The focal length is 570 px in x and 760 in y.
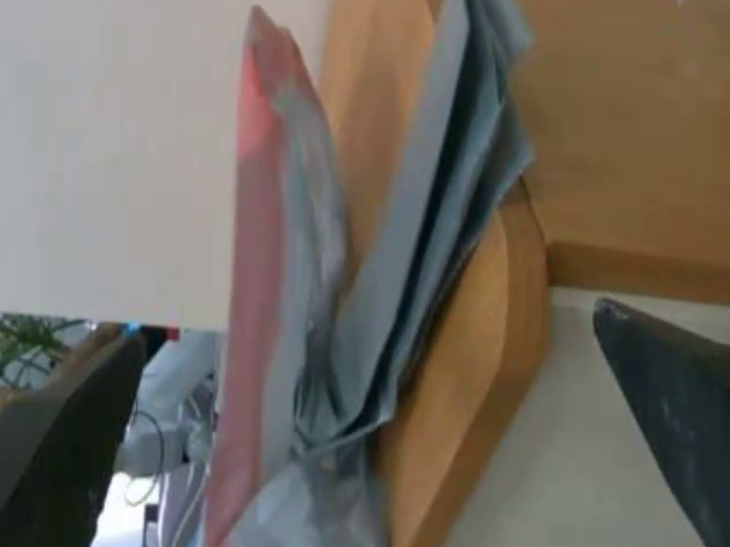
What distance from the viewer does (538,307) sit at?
0.169 m

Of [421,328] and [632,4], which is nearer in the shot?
[421,328]

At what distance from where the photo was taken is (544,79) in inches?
8.82

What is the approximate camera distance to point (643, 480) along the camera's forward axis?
0.256 metres

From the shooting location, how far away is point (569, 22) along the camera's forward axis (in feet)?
0.862

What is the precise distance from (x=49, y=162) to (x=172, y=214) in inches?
4.59

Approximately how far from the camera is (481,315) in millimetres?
178

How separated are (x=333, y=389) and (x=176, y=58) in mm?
325

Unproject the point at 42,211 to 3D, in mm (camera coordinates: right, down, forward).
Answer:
(-314, -45, 524)

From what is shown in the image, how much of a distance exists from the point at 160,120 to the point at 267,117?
0.336 metres

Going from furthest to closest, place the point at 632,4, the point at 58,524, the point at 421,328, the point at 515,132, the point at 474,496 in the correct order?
1. the point at 632,4
2. the point at 474,496
3. the point at 421,328
4. the point at 515,132
5. the point at 58,524

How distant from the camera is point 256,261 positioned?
0.688 ft

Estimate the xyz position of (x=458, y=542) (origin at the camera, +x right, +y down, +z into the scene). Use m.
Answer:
(0.041, 0.090, 0.253)

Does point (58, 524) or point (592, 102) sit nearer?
point (58, 524)

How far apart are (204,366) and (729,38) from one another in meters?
1.344

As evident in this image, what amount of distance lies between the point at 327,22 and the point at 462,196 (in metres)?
0.330

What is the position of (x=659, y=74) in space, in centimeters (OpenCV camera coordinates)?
(12.8, -6.5, 25.5)

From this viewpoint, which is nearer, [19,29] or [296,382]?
[296,382]

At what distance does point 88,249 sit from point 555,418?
495 mm

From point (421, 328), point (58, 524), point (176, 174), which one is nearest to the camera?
point (58, 524)

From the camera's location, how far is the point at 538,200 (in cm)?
17.6

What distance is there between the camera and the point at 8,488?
0.075m

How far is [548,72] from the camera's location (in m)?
0.228
